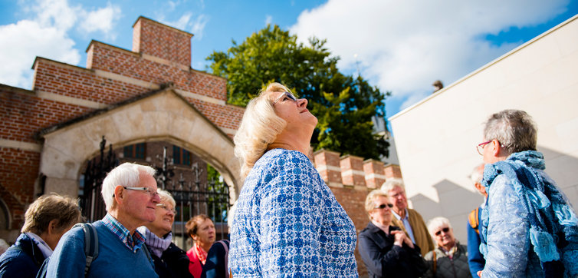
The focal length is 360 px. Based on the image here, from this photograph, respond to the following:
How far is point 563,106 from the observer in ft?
18.8

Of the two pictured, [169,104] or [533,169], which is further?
[169,104]

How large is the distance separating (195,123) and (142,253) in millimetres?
5829

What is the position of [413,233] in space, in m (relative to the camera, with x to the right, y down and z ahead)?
(1.64, 1.24, 4.74)

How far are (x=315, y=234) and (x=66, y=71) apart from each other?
7.43 meters

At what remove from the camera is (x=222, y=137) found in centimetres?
830

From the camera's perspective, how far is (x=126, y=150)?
24047 mm

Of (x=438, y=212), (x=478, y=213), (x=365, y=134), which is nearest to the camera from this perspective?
(x=478, y=213)

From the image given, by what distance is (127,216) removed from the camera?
2414 mm

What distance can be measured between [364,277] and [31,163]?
26.1ft

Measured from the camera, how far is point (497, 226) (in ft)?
6.46

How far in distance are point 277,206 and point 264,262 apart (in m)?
0.20

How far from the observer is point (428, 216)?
728 cm

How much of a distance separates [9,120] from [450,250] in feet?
23.7

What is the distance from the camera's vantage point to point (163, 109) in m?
7.80

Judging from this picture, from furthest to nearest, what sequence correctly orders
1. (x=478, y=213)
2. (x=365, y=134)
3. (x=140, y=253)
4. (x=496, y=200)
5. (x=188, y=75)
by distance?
(x=365, y=134) > (x=188, y=75) > (x=478, y=213) > (x=140, y=253) > (x=496, y=200)

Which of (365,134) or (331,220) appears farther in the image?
(365,134)

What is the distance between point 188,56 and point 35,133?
3.65 metres

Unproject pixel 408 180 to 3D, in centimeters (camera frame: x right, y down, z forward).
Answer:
(261, 91, 789)

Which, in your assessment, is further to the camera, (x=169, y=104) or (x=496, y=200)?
(x=169, y=104)

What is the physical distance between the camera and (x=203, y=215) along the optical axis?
4273 mm

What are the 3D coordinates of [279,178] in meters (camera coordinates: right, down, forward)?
(-0.04, 0.15, 1.36)

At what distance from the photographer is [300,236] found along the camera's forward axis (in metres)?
1.24
